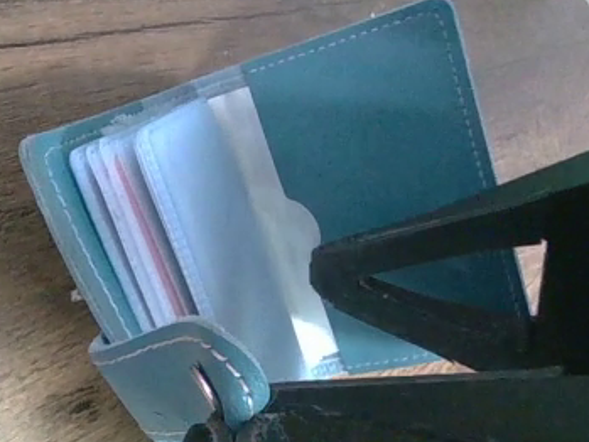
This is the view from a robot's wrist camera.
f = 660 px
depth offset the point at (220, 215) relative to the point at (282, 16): -69 millimetres
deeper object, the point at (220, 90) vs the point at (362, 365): The point at (362, 365)
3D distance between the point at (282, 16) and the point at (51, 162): 131 millimetres
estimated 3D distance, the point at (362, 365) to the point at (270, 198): 66 millimetres
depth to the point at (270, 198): 188 millimetres
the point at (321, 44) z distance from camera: 179 millimetres
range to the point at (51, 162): 120 millimetres
